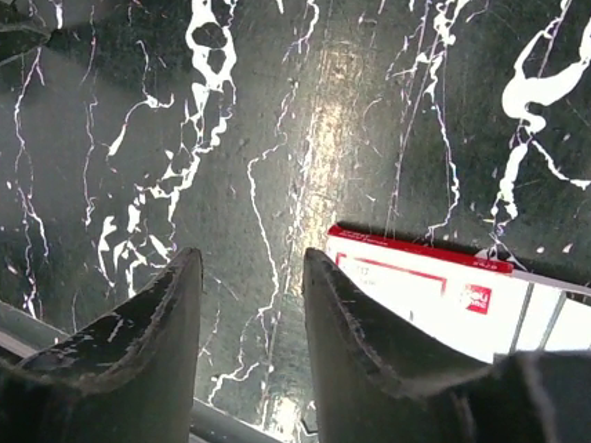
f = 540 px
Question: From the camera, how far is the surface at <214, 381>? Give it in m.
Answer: It's 0.274 m away.

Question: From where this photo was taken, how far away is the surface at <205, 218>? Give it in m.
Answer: Approximately 0.250 m.

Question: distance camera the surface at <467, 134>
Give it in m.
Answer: Looks like 0.193 m.

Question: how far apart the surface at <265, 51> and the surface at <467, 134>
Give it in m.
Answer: Close to 0.085 m.

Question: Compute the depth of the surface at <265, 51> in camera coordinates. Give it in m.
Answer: Somewhere near 0.216 m.

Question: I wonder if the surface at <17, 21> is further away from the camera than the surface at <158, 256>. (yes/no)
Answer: No.

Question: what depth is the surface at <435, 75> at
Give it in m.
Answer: About 0.192 m from the camera.

